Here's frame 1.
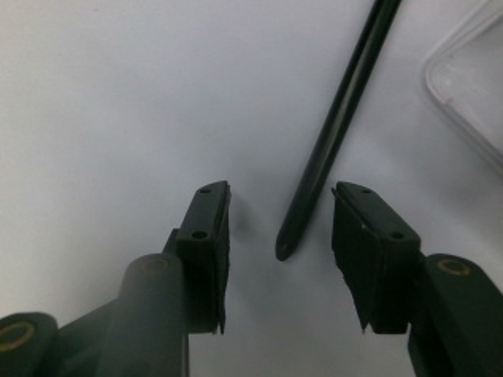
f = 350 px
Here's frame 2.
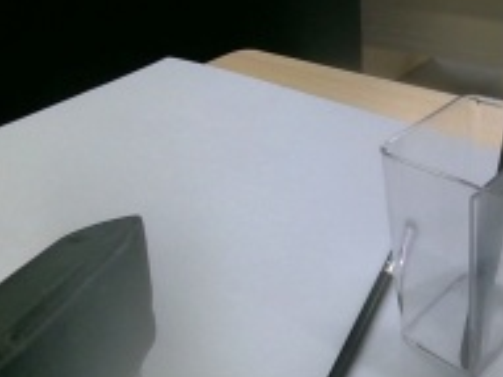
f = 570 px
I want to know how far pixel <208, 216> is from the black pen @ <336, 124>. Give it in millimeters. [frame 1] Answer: about 52 mm
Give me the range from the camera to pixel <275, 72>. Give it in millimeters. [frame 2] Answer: about 637 mm
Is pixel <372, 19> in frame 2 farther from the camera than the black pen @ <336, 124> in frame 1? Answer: yes
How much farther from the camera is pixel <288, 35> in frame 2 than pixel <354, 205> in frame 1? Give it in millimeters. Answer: 1168 mm
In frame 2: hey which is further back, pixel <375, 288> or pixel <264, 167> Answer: pixel <264, 167>
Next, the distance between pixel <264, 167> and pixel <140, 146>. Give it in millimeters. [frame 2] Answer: about 122 mm
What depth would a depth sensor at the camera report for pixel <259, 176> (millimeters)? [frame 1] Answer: about 113 mm
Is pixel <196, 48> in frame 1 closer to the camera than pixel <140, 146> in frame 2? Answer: yes
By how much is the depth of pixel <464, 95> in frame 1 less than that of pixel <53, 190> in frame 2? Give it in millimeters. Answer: 352 mm
